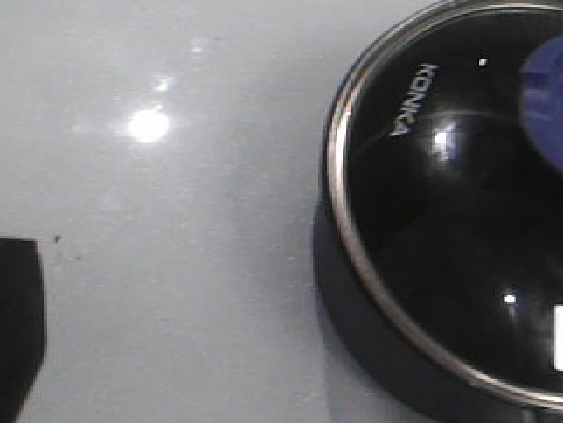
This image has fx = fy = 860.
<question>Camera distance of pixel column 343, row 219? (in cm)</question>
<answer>31.0cm or so.</answer>
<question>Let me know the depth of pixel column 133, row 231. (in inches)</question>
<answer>Its depth is about 15.7in.</answer>
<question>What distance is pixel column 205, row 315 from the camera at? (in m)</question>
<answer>Depth: 0.386m.</answer>
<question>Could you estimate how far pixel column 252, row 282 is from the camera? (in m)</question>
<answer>Around 0.393m.</answer>
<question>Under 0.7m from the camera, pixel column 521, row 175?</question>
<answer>Yes.</answer>
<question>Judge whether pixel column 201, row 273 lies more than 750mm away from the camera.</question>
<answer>No.</answer>
